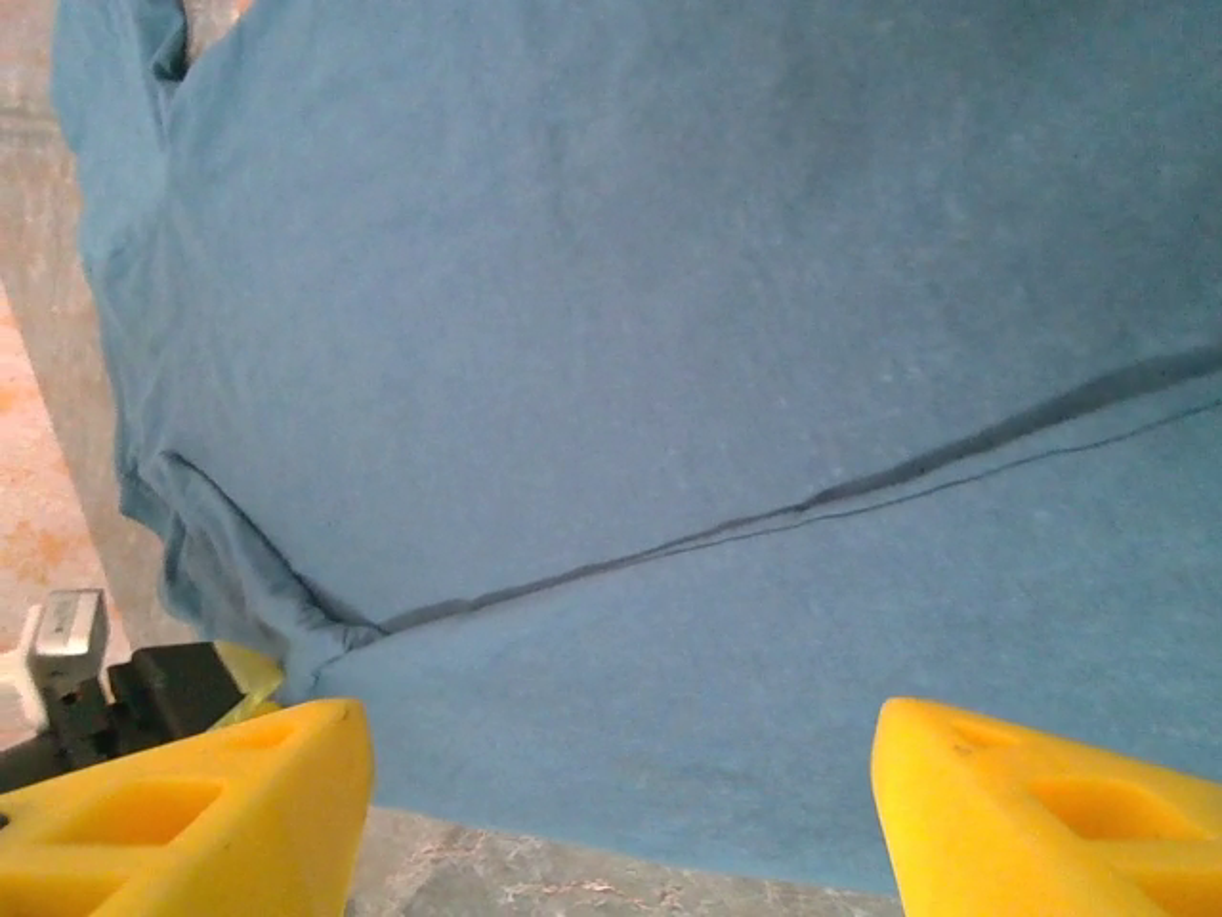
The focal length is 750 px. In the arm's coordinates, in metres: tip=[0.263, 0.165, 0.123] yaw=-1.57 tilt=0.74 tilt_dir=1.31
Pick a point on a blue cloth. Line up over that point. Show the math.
Blue cloth: at (638, 386)
Spot straight below the gripper: (933, 508)
Gap right in the image ~ -0.085 m
Gap up in the image ~ 0.018 m
Image right, in the arm's axes = (cos(yaw), sin(yaw)) = (cos(-1.57), sin(-1.57)) = (0.001, -1.000)
Image up, in the arm's axes = (-sin(yaw), cos(yaw)) = (1.000, 0.001)
Move = gap right * image right + gap up * image up = -0.085 * (0.001, -1.000) + 0.018 * (1.000, 0.001) = (0.018, 0.085) m
Goal = tip + move = (0.263, 0.165) + (0.018, 0.085) = (0.281, 0.250) m
Distance to move = sqrt(0.018**2 + 0.085**2) = 0.087 m
Lined up already (within 0.02 m)? 0.087 >= 0.02, so no
